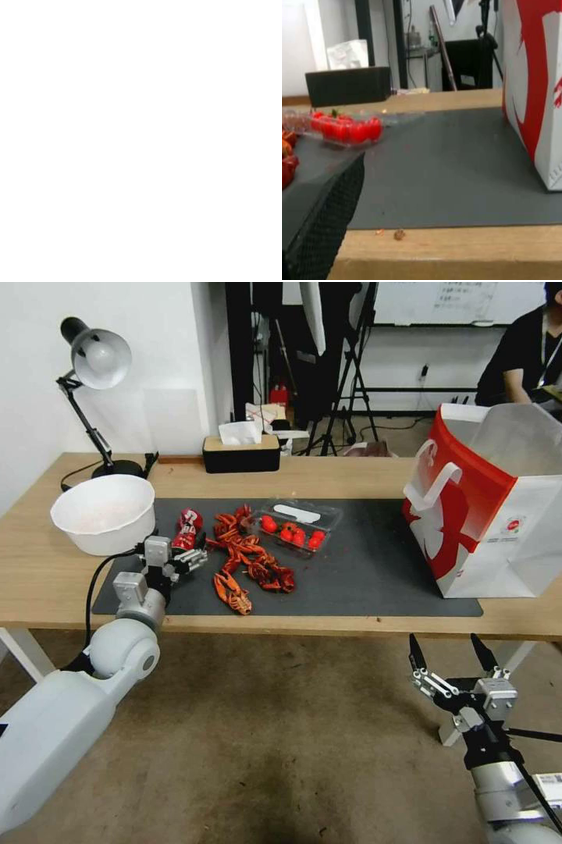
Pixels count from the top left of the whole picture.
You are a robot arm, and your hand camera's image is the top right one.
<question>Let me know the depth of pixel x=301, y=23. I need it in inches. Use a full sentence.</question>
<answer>In this image, the depth of pixel x=301, y=23 is roughly 33.4 in.</answer>
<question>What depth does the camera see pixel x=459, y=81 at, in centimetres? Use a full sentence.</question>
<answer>From where the picture was taken, pixel x=459, y=81 is about 277.8 cm away.</answer>
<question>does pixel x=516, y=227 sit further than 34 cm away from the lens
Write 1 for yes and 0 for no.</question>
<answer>0</answer>
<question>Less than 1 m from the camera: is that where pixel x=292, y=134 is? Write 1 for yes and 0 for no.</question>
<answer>1</answer>
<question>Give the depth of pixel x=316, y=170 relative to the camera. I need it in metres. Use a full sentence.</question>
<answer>Pixel x=316, y=170 is at a depth of 0.380 m.</answer>
